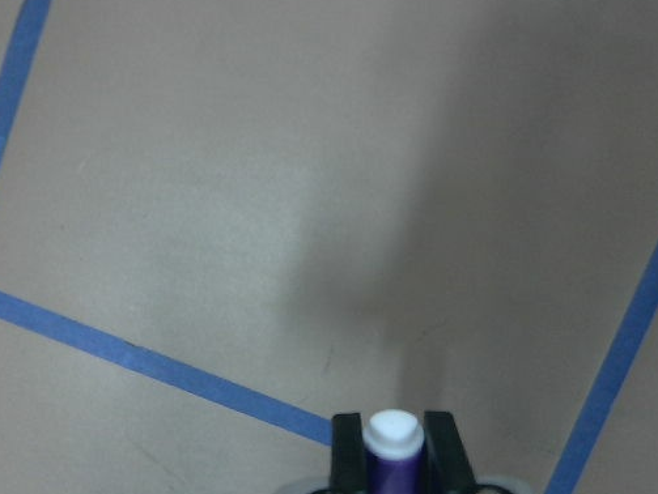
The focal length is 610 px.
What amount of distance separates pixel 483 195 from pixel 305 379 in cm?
9.6

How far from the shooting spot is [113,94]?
22.1 centimetres

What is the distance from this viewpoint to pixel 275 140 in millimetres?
220

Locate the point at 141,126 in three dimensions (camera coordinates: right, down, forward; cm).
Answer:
(-6.8, -4.4, 22.2)

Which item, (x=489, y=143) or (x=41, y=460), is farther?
(x=41, y=460)

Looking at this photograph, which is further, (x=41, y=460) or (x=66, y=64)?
(x=41, y=460)

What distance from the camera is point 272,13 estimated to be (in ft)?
0.701

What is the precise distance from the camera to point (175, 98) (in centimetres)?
22.0

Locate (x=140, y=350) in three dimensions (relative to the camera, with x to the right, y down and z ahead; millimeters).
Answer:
(-71, 39, 233)

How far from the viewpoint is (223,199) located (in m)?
0.224

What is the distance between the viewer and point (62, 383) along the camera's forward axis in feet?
0.777

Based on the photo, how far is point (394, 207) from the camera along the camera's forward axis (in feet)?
0.724

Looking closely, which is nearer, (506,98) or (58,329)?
(506,98)

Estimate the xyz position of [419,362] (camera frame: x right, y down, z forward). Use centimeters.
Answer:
(3.4, 4.3, 22.8)

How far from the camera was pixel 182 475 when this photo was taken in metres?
0.239

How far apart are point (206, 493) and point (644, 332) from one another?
177mm

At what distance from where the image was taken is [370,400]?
231mm

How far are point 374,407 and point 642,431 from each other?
101 mm

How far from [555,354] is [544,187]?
63mm

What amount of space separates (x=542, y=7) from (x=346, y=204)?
97 millimetres

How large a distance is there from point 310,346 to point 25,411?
114mm
